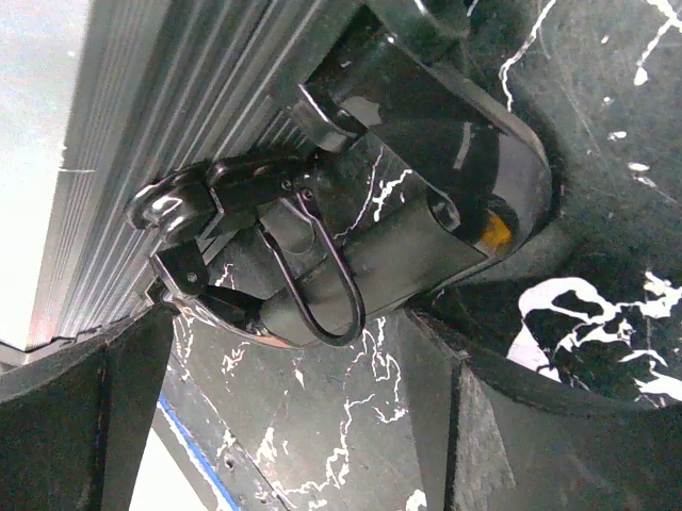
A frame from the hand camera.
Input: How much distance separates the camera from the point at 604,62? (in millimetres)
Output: 99 millimetres
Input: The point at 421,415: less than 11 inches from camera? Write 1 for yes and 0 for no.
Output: 1
